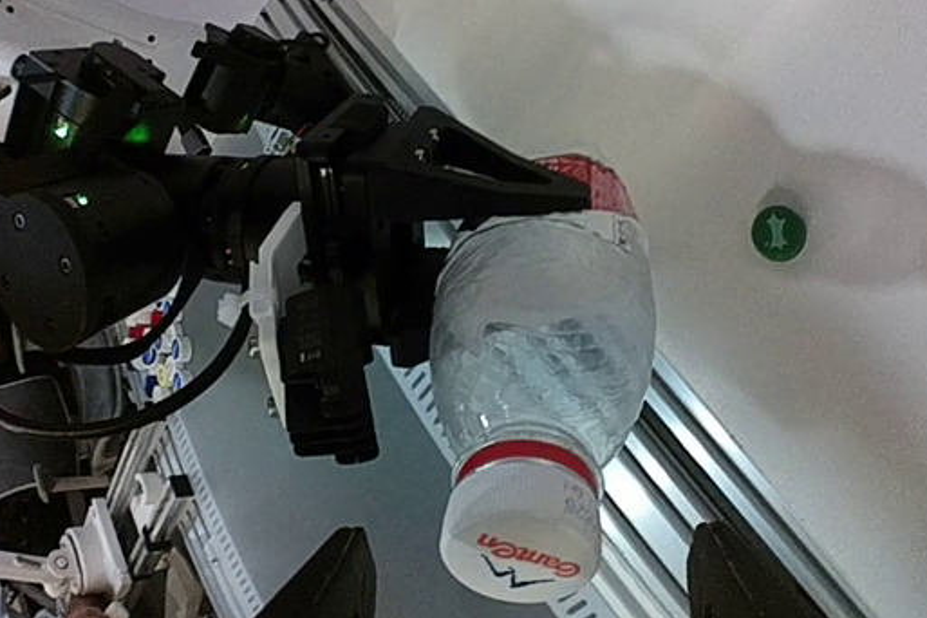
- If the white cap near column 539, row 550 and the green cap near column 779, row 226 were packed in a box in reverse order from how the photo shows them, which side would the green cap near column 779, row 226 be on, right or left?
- left
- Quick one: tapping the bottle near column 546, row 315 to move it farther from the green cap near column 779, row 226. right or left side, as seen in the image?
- right
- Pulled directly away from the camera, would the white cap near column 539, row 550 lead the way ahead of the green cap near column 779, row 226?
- no
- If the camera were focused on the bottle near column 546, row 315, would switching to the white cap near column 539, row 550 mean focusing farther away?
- no
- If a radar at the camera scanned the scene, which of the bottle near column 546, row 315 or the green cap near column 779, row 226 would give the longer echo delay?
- the green cap
